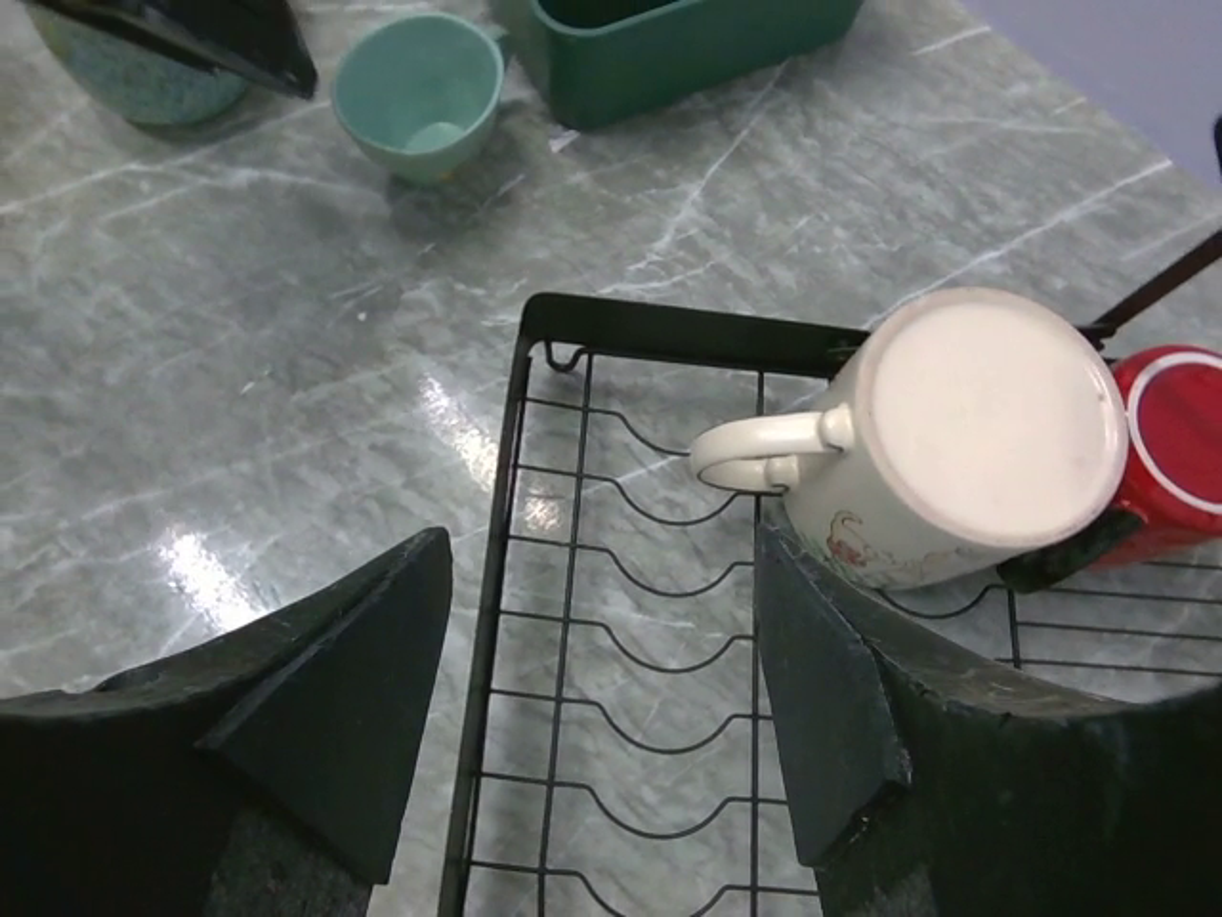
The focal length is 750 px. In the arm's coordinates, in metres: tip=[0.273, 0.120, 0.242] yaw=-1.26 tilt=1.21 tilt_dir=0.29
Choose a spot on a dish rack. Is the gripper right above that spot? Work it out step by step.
Dish rack: at (516, 574)
Going straight down, the gripper lands at: (596, 648)
Error right in the picture: about -0.041 m
Error up in the picture: about 0.036 m
Picture right, in the arm's axes = (cos(yaw), sin(yaw)) = (cos(-1.26), sin(-1.26)) = (0.306, -0.952)
Picture up, in the arm's axes = (-sin(yaw), cos(yaw)) = (0.952, 0.306)
Move = error right * picture right + error up * picture up = -0.041 * (0.306, -0.952) + 0.036 * (0.952, 0.306) = (0.022, 0.050) m
New position = tip + move = (0.273, 0.120) + (0.022, 0.050) = (0.295, 0.170) m
Length of the move = sqrt(0.022^2 + 0.050^2) = 0.055 m
Lined up (within 0.02 m)? 0.055 >= 0.02, so no
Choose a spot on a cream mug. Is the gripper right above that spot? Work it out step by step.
Cream mug: at (974, 440)
Going straight down, the gripper lands at: (596, 648)
Error right in the picture: about 0.133 m
Error up in the picture: about 0.061 m
Picture right, in the arm's axes = (cos(yaw), sin(yaw)) = (cos(-1.26), sin(-1.26)) = (0.306, -0.952)
Picture up, in the arm's axes = (-sin(yaw), cos(yaw)) = (0.952, 0.306)
Move = error right * picture right + error up * picture up = 0.133 * (0.306, -0.952) + 0.061 * (0.952, 0.306) = (0.099, -0.108) m
New position = tip + move = (0.273, 0.120) + (0.099, -0.108) = (0.372, 0.012) m
Length of the move = sqrt(0.099^2 + (-0.108)^2) = 0.147 m
Lined up (within 0.02 m)? 0.147 >= 0.02, so no
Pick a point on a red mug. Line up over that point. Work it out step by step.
Red mug: at (1175, 449)
Going straight down, the gripper lands at: (596, 648)
Error right in the picture: about 0.228 m
Error up in the picture: about 0.069 m
Picture right, in the arm's axes = (cos(yaw), sin(yaw)) = (cos(-1.26), sin(-1.26)) = (0.306, -0.952)
Picture up, in the arm's axes = (-sin(yaw), cos(yaw)) = (0.952, 0.306)
Move = error right * picture right + error up * picture up = 0.228 * (0.306, -0.952) + 0.069 * (0.952, 0.306) = (0.135, -0.196) m
New position = tip + move = (0.273, 0.120) + (0.135, -0.196) = (0.408, -0.076) m
Length of the move = sqrt(0.135^2 + (-0.196)^2) = 0.238 m
Lined up to begin with (within 0.02 m)? 0.238 >= 0.02, so no
